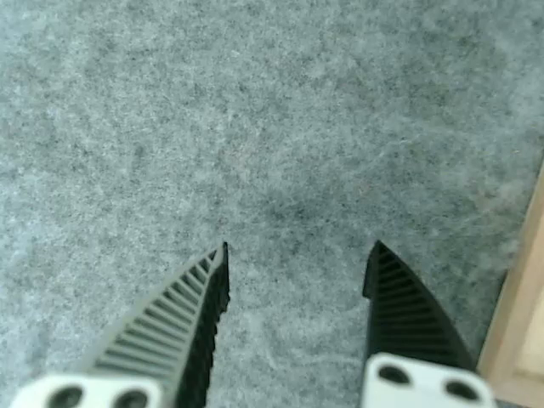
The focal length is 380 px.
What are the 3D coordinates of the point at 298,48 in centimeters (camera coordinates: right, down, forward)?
(1.1, -6.4, 15.6)

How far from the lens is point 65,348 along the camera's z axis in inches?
6.34

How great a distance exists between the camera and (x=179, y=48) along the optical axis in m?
0.15

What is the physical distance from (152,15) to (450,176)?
0.14m

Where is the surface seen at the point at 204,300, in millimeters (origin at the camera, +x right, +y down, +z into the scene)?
(-17, 25, 100)

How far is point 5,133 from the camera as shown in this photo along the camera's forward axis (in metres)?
0.16

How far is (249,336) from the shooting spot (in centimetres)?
16.3

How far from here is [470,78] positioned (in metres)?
0.16

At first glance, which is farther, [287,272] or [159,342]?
[287,272]

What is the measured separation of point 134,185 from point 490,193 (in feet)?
0.49

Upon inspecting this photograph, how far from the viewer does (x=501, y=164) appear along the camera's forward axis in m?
0.16

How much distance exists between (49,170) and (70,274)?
0.04m

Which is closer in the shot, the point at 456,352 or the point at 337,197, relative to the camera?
the point at 456,352

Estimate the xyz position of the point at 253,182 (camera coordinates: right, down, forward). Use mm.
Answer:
(-7, -9, 159)

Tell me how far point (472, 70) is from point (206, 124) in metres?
0.11

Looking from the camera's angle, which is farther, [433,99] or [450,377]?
[433,99]

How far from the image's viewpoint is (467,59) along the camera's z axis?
0.16 m

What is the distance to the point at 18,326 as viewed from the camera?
0.16 meters

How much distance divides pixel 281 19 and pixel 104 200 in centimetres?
10.3

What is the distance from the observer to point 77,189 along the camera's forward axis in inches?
6.24

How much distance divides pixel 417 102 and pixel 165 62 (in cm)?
10.4
